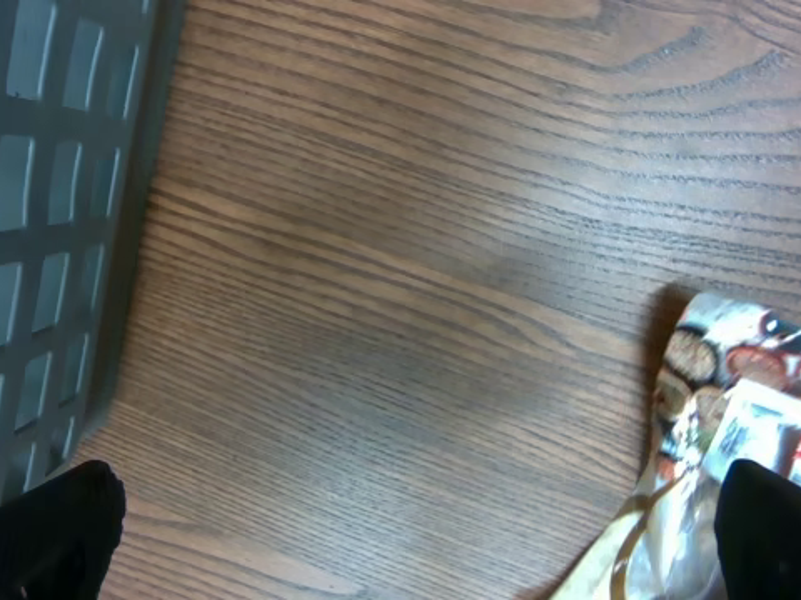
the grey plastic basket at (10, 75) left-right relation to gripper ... left
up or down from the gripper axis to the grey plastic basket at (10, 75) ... up
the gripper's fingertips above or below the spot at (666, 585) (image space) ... above
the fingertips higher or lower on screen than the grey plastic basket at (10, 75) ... lower
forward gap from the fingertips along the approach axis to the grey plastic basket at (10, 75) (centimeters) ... 8
